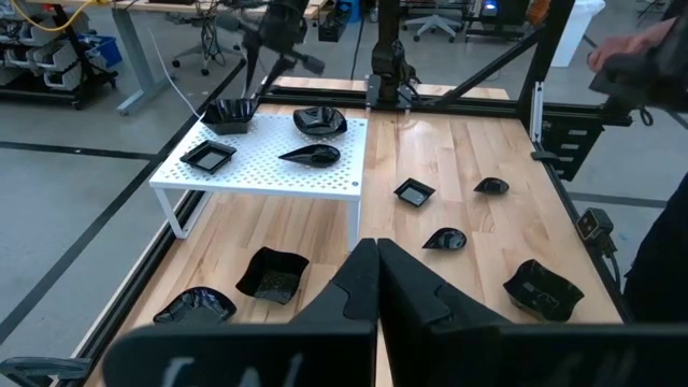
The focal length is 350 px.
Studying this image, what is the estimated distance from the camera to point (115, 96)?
2.775 m

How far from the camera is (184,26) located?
3.775m

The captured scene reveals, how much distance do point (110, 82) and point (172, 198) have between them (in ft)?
9.575

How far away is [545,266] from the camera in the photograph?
0.575 metres

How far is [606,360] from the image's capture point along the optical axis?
3.5 cm

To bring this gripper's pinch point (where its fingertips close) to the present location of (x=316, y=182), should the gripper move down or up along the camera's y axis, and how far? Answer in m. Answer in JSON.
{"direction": "up", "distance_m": 0.041}

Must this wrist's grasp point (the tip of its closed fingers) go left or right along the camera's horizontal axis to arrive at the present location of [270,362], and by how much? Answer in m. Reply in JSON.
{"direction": "left", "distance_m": 0.018}

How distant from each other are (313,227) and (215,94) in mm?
2519

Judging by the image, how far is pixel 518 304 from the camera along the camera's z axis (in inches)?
19.80

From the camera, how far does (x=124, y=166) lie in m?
2.090

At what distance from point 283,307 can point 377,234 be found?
20.9 centimetres

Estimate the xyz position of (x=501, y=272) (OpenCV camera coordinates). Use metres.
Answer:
(0.252, 0.123, 0.565)

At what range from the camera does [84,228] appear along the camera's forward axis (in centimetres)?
171.4

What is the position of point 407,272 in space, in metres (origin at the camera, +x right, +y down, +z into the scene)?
(0.014, 0.017, 0.080)

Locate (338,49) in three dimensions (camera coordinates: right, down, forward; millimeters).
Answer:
(-86, -1422, 3359)

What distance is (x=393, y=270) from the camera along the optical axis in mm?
82

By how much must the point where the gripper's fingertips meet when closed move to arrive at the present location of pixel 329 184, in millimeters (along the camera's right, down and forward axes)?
(-36, -37, 404)

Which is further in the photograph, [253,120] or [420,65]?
[420,65]

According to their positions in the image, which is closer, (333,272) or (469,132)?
(333,272)

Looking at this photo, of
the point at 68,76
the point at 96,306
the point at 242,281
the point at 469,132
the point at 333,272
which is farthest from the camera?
the point at 68,76

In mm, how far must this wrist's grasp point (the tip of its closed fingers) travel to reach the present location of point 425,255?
501

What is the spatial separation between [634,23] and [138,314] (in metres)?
5.782

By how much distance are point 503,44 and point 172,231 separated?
155.27 inches

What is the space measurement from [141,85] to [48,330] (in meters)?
1.987

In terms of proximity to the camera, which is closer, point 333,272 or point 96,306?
point 333,272

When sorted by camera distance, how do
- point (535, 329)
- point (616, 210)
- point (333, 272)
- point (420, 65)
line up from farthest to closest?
point (420, 65), point (616, 210), point (333, 272), point (535, 329)

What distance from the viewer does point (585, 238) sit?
0.604 m
